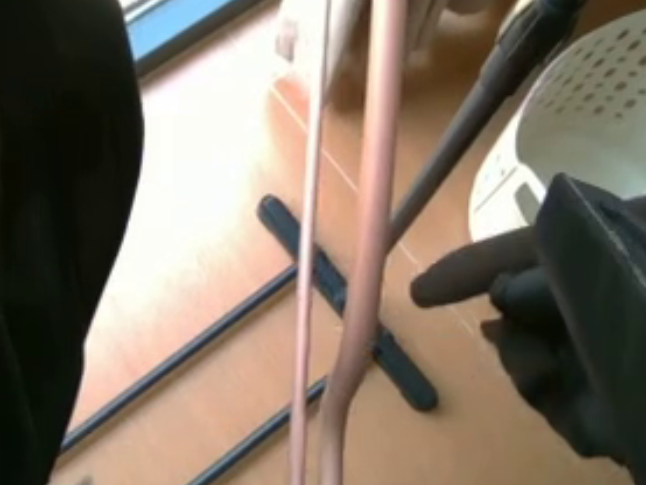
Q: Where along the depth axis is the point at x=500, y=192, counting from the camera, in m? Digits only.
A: 1.039
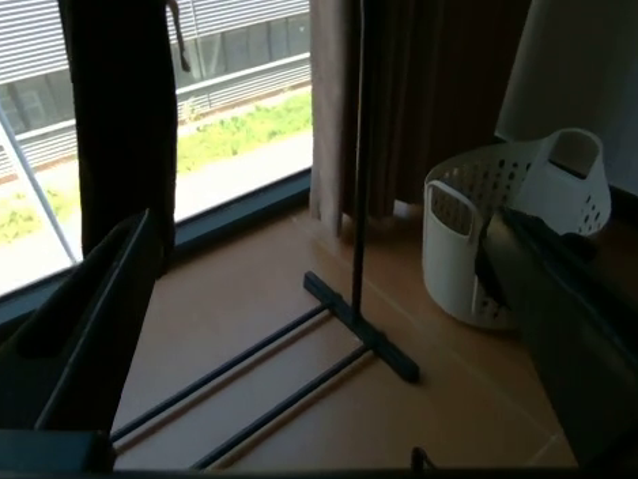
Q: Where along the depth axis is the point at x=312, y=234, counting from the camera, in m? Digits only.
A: 1.450
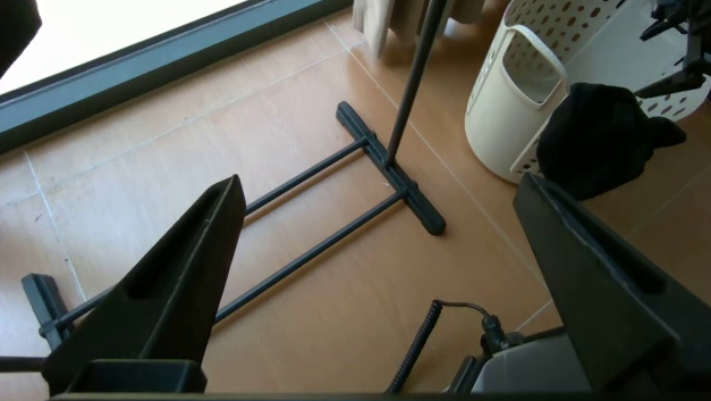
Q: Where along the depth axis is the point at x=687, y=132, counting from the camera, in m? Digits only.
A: 1.025
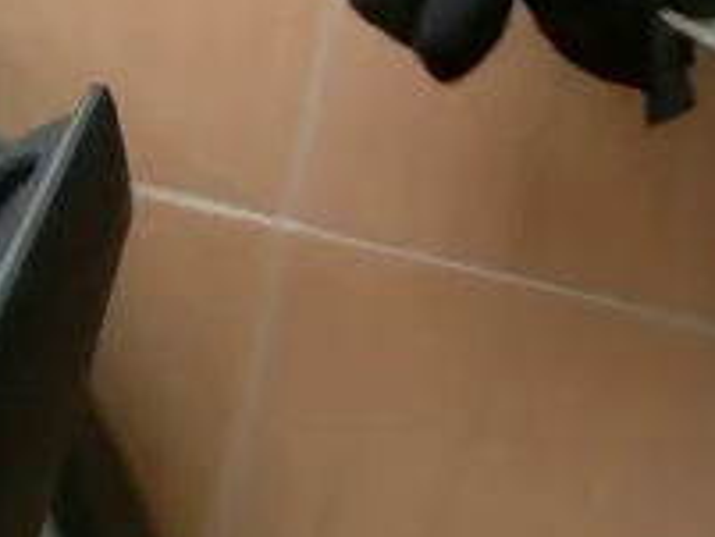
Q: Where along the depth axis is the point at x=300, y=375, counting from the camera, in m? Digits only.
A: 0.779
